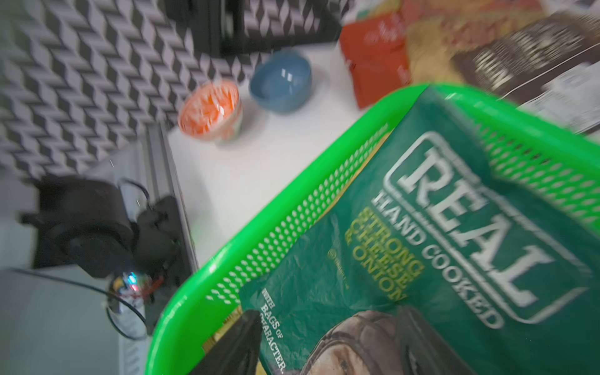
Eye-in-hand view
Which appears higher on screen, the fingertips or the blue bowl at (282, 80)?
the blue bowl at (282, 80)

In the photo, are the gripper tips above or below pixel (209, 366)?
above

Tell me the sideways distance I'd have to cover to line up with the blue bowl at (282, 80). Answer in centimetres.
left: 7

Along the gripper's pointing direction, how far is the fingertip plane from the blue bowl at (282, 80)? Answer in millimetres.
396

